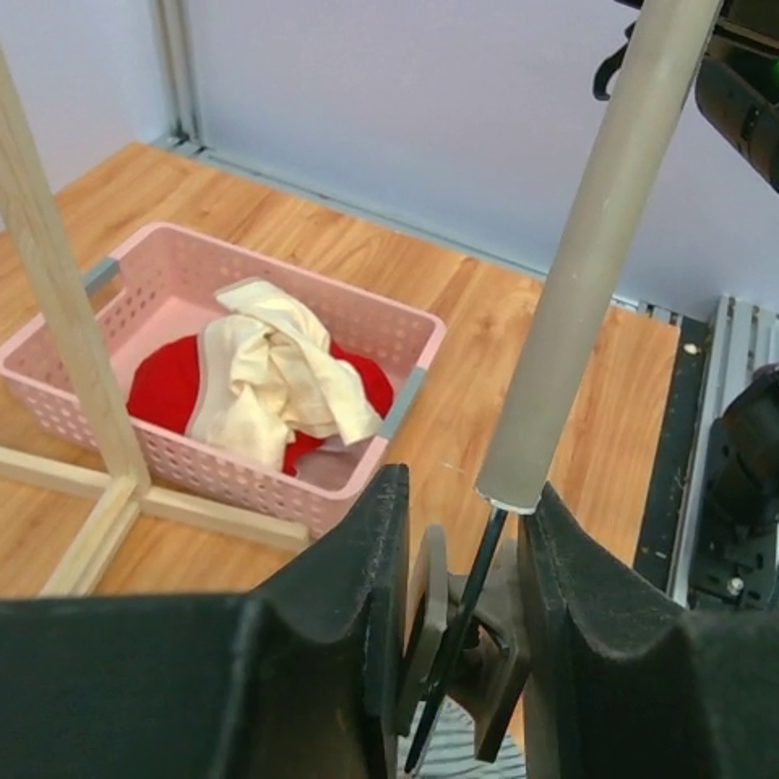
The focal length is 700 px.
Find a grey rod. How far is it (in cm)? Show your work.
Location: (664, 49)
Edge pixels: (561, 237), (625, 260)
Apparent size = √((625 - 561)² + (260 - 237)²) = 68 px
Real size ≈ 1.0 cm
Depth = focal length · real size / apparent size = 700 · 1.0 / 68 = 10.3 cm
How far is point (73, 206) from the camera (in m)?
0.76
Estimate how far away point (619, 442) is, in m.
0.67
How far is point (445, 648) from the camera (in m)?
0.12
